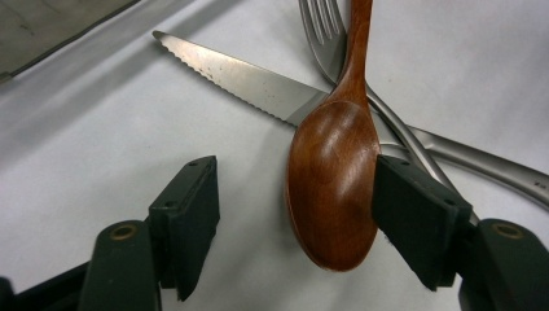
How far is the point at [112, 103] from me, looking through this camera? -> That's 104 mm.
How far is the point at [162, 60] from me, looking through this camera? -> That's 112 mm.
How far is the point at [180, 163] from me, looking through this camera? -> That's 107 mm.
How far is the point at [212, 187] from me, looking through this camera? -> That's 87 mm.
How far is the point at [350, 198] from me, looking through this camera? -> That's 90 mm.
